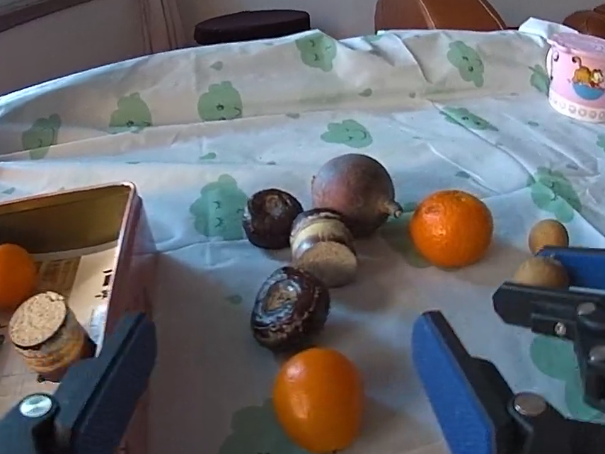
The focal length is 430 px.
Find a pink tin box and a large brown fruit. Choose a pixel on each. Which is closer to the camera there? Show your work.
Pink tin box: at (126, 260), depth: about 18.7 cm
Large brown fruit: at (356, 183), depth: about 23.2 cm
Comparison: 18.7 < 23.2
Closer to the camera: pink tin box
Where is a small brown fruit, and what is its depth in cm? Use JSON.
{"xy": [538, 272], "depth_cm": 15.5}
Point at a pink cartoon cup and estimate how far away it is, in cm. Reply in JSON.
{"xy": [586, 79], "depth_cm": 36.9}
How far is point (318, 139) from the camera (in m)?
0.378
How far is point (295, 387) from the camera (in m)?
0.143
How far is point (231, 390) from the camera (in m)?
0.172
